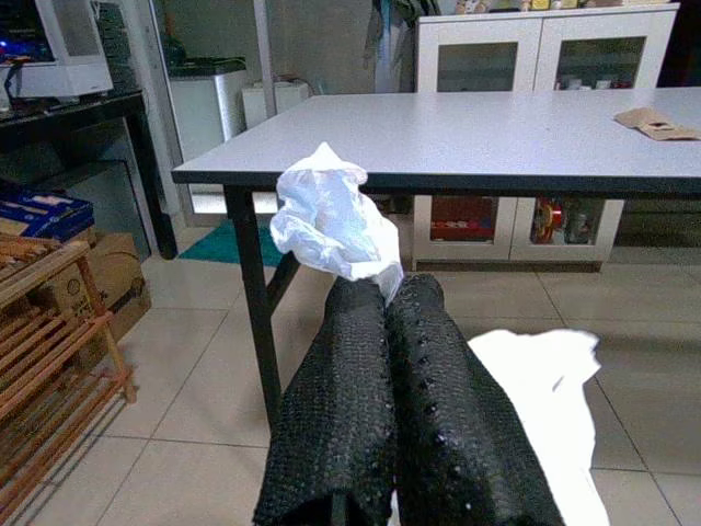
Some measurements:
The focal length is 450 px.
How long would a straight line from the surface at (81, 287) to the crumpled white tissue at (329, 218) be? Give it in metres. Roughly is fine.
1.3 metres
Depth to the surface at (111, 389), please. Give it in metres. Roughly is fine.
1.1 metres
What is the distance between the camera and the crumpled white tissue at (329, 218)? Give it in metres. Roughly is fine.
0.1 metres
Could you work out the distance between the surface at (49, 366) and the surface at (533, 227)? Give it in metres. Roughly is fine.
1.5 metres
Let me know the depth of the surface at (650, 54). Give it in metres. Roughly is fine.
1.3 metres
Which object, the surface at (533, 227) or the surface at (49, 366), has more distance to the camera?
The surface at (533, 227)
